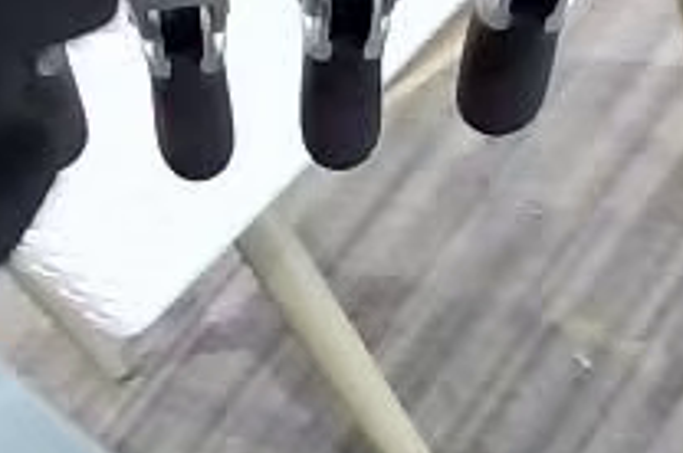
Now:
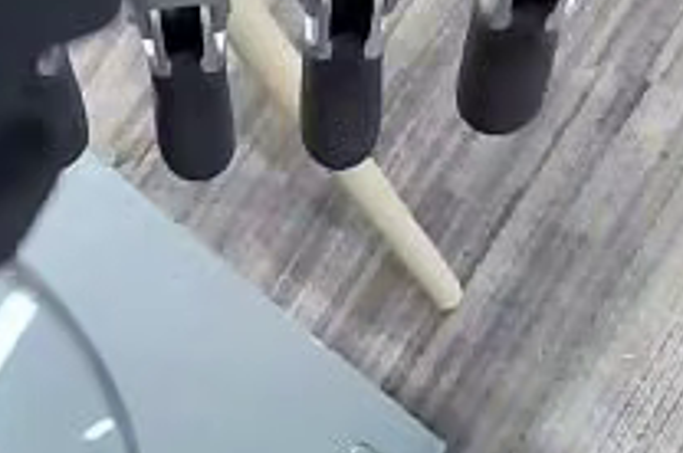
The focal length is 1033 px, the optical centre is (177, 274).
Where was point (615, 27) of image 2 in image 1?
[662, 303]
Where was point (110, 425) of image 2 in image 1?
out of view
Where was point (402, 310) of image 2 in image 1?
out of view
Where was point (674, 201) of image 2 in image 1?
out of view
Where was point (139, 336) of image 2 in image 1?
out of view
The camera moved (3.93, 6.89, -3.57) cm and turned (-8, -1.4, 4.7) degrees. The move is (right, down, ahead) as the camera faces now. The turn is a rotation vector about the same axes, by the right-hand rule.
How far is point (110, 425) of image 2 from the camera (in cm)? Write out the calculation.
Same point in image 1: out of view, so can't triangulate
Depth by eye ≈ 43.4 cm
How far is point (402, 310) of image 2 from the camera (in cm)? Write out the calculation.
Same point in image 1: out of view, so can't triangulate
Depth by eye ≈ 73.5 cm
